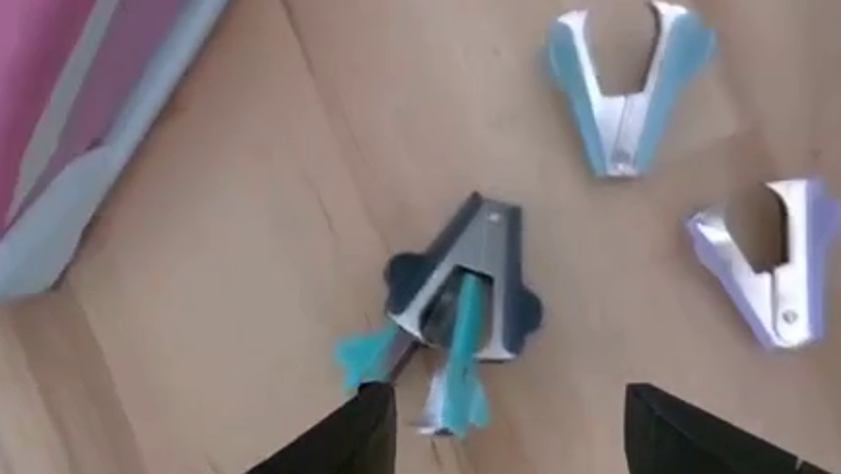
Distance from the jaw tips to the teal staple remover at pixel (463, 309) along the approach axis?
Around 93 millimetres
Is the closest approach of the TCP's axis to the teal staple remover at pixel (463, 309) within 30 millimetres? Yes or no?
Yes
